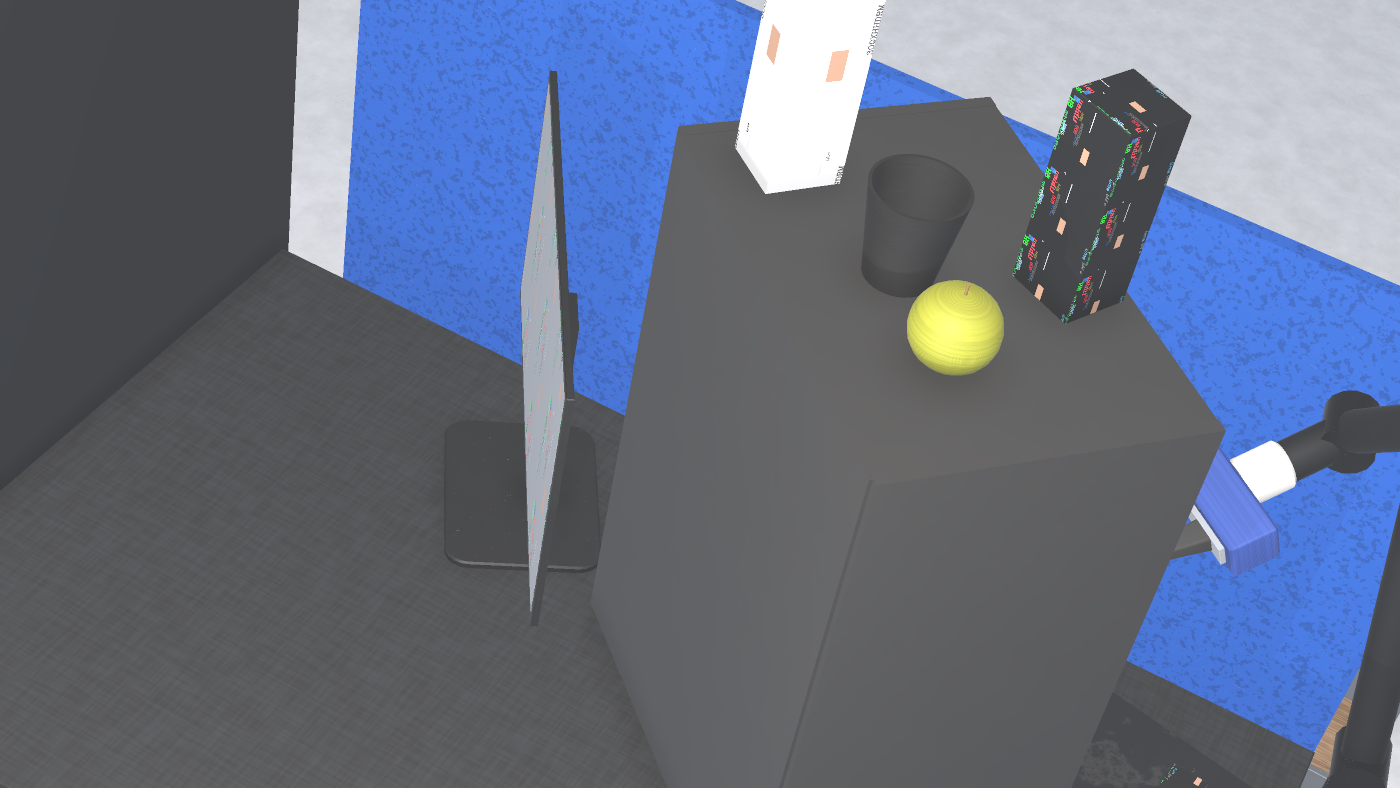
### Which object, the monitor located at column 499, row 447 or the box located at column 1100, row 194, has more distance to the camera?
The monitor is farther.

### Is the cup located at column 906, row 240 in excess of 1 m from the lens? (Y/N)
Y

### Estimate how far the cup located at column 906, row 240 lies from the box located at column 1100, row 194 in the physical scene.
About 0.16 m apart.

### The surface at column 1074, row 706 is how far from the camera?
Somewhere near 2.05 m.

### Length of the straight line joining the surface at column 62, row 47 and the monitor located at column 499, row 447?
My estimate is 0.67 m.

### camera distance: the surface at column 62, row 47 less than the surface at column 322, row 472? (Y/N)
Y

